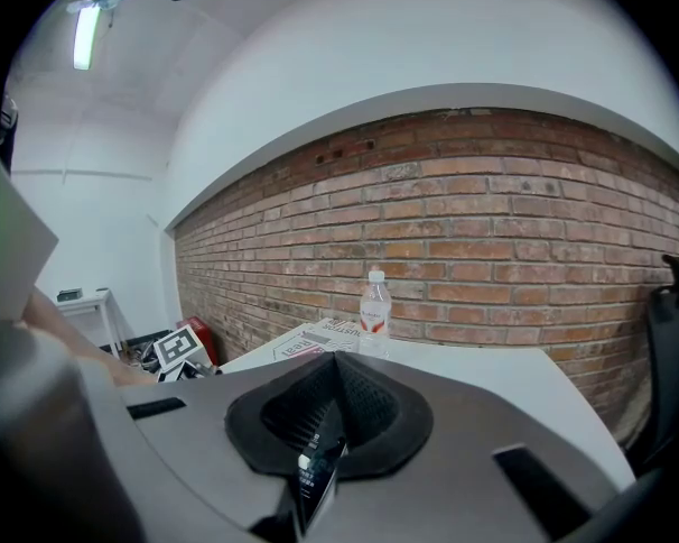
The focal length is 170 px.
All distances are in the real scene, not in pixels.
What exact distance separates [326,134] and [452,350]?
2.582 feet

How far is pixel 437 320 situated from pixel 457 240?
0.745 feet

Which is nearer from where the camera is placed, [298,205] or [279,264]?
[298,205]

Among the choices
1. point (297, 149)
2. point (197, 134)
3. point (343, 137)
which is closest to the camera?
point (343, 137)

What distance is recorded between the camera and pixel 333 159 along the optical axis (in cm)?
54.3

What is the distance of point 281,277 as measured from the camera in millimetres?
705

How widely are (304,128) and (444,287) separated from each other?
647mm

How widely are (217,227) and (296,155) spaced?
75.4cm

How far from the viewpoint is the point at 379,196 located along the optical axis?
0.485 meters

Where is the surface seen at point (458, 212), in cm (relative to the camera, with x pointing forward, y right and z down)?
(38.9, 32.1, -15.6)

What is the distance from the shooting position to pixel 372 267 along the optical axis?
1.698 feet

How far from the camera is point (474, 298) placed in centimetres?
38.8

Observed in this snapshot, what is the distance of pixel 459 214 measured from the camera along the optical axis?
0.389 meters

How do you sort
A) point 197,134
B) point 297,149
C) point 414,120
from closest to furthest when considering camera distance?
point 414,120, point 297,149, point 197,134

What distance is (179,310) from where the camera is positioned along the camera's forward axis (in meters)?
1.731

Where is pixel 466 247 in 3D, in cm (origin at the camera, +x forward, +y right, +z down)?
(38.9, 33.7, -6.2)

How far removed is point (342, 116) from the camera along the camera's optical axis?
0.397 meters

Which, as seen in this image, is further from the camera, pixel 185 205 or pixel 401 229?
pixel 185 205

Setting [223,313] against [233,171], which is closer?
[233,171]

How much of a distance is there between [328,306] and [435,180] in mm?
530

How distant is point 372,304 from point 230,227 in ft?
3.168

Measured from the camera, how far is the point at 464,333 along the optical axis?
40.5 cm

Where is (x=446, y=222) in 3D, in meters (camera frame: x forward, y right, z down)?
(0.408, 0.290, -0.131)
